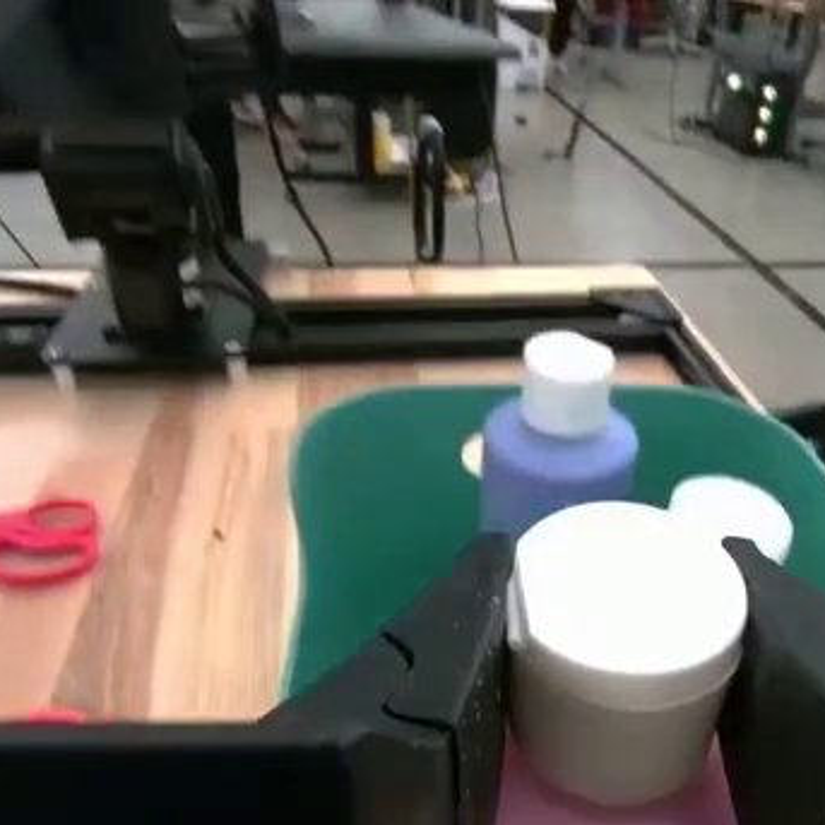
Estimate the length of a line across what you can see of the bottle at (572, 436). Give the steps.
Real span ≈ 4.7 cm
Edge pixels: (483, 432), (635, 439)
Span in the image = sqrt((635 - 483)^2 + (439 - 432)^2) = 152 px
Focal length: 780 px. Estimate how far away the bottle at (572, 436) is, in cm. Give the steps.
Distance = focal length * real span / span in the image = 780 * 4.7 / 152 = 24.1 cm
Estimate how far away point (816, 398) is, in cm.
229.3
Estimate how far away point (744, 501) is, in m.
0.177
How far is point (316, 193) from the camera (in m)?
3.314
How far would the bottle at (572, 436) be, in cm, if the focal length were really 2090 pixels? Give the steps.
Distance = focal length * real span / span in the image = 2090 * 4.7 / 152 = 64.6 cm
